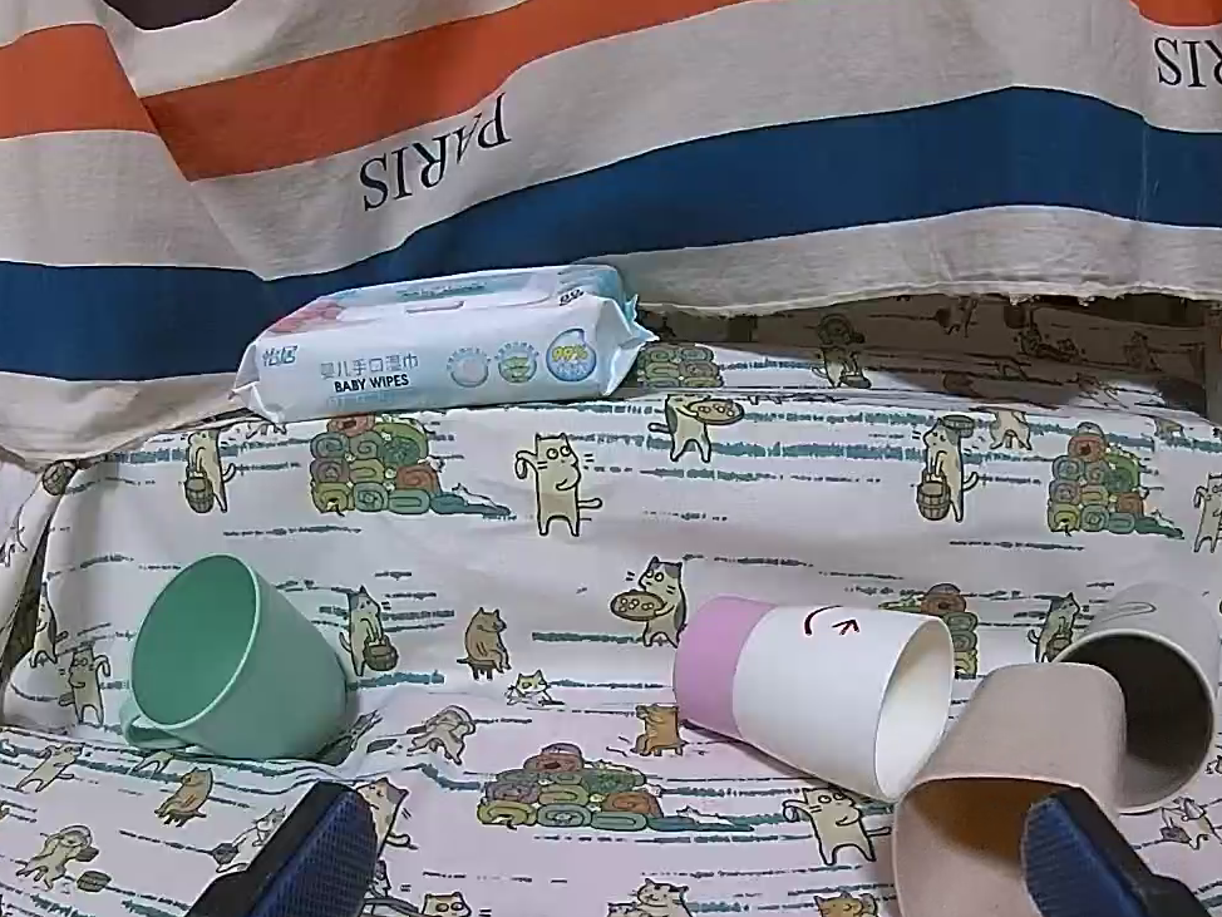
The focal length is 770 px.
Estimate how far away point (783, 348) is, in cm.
47.4
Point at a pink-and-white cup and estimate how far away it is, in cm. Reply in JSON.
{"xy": [839, 694], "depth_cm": 28.3}
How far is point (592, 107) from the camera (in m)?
0.38
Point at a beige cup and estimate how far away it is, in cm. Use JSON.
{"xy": [1043, 728], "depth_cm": 22.7}
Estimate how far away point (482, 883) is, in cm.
25.3
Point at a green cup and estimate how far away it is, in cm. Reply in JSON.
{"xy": [275, 705], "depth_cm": 31.2}
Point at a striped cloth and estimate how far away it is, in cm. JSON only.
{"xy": [757, 20], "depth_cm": 34.2}
